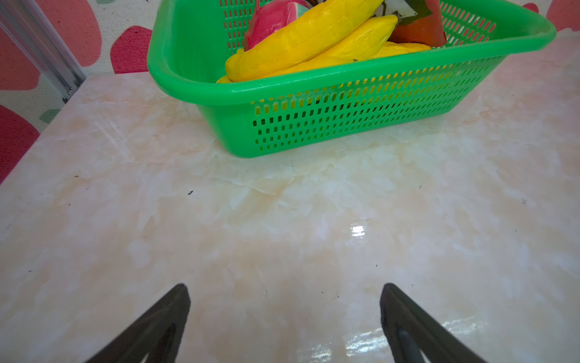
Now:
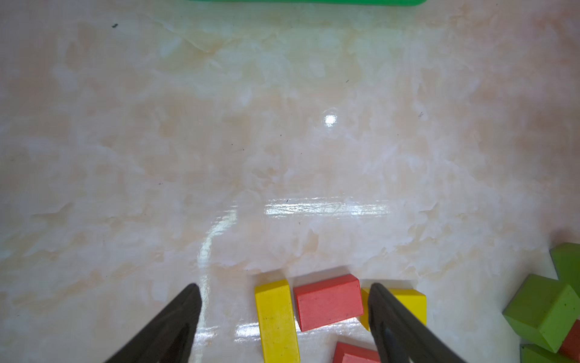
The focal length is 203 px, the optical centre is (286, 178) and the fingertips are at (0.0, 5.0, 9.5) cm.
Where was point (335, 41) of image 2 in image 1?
[389, 156]
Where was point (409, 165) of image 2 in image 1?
[564, 269]
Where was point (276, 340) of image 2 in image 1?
out of view
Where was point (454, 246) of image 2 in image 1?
out of view
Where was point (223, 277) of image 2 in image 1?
out of view
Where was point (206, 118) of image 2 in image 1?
[285, 263]
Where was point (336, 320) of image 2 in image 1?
out of view
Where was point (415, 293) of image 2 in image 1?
out of view
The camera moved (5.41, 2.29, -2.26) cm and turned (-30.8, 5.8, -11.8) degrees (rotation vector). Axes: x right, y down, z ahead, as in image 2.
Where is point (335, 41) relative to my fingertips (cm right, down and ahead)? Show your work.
Same point in image 1: (389, 156)
Lens distortion: small
Corrected for the turn = (389, 156) rotated by (30.8, -5.8, 11.8) degrees = (396, 57)
Parallax in x = 396 - 335 = 61 px
Pixels from centre = 396 - 286 = 110 px
Depth = (focal length * move right - pixels from centre * move ahead) / parallax = (203 * 5.41 - 110 * (-2.26)) / 61 = (1098.23 - (-248.6)) / 61 = 1346.83 / 61 = 22.1 cm
Right of the camera ~ 5.3 cm
Down from the camera ~ -14.0 cm
Offset = (right, down, depth) - fingertips = (5.3, -14.0, 22.1) - (0.0, 5.0, 9.5) = (5.3, -19.0, 12.6) cm
Between the fingers? no
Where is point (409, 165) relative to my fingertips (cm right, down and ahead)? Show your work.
Same point in image 1: (564, 269)
Lens distortion: small
Corrected for the turn = (564, 269) rotated by (30.8, -5.8, 11.8) degrees = (475, 192)
Parallax in x = 475 - 409 = 66 px
Pixels from centre = 475 - 286 = 189 px
Depth = (focal length * move right - pixels from centre * move ahead) / parallax = (203 * 5.41 - 189 * (-2.26)) / 66 = (1098.23 - (-427.14)) / 66 = 1525.37 / 66 = 23.1 cm
Right of the camera ~ 13.9 cm
Down from the camera ~ -1.3 cm
Offset = (right, down, depth) - fingertips = (13.9, -1.3, 23.1) - (0.0, 5.0, 9.5) = (13.9, -6.3, 13.6) cm
Between the fingers? no
